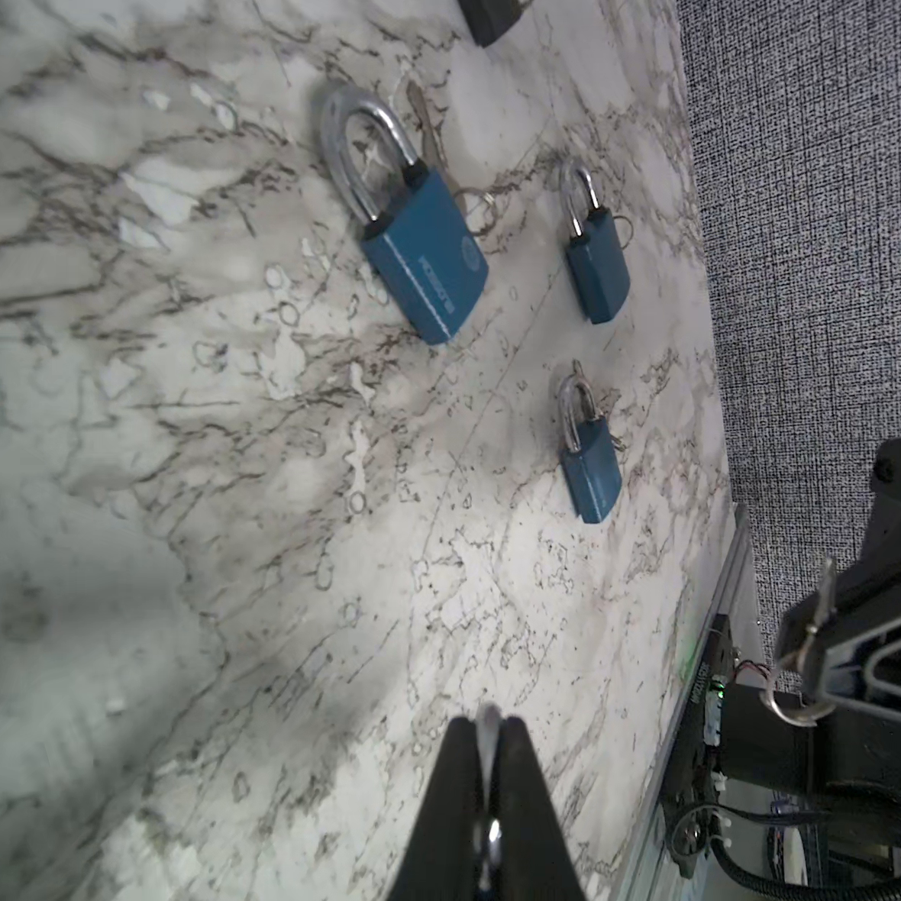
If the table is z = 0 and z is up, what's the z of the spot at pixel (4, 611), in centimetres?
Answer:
Its height is 0.0 cm.
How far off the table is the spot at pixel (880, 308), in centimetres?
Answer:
Its height is 14.0 cm.
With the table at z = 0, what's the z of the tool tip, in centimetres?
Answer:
The tips are 4.8 cm up.
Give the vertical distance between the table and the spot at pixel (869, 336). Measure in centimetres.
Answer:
Its height is 13.0 cm.
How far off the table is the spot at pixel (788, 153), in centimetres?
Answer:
Its height is 7.4 cm.
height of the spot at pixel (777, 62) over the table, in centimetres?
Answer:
Its height is 7.0 cm.
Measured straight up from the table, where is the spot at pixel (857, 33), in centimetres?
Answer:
It's 13.3 cm up.
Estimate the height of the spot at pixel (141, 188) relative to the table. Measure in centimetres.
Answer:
Its height is 0.0 cm.
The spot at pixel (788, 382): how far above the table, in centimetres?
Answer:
It's 5.7 cm up.
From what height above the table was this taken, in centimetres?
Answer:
The camera is at 10.7 cm.
